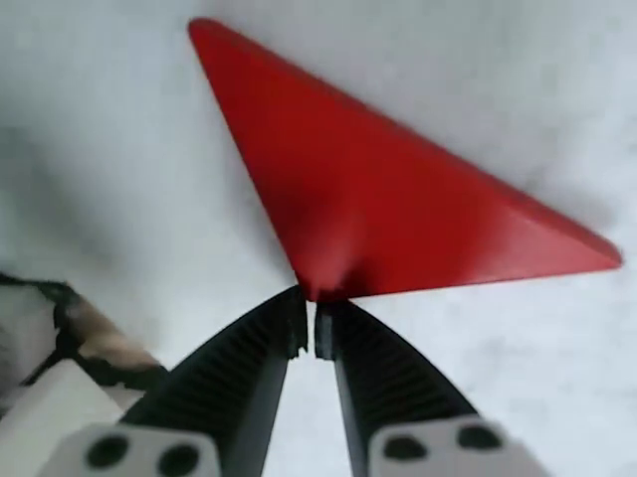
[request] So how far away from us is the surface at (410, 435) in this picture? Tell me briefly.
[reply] Depth: 8cm.
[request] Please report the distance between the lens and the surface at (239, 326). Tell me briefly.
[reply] 11cm or so.
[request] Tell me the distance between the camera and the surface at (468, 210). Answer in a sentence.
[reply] It's 10cm away.
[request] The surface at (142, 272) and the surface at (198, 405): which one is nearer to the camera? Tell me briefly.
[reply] Looks like the surface at (198, 405).
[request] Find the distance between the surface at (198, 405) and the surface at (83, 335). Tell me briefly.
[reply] Just about 10cm.
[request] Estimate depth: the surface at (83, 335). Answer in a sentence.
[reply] The camera is 17cm from the surface at (83, 335).
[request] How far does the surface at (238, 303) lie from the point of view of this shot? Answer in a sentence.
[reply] I'd estimate 14cm.
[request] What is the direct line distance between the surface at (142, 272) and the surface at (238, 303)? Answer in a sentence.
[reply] They're about 3cm apart.
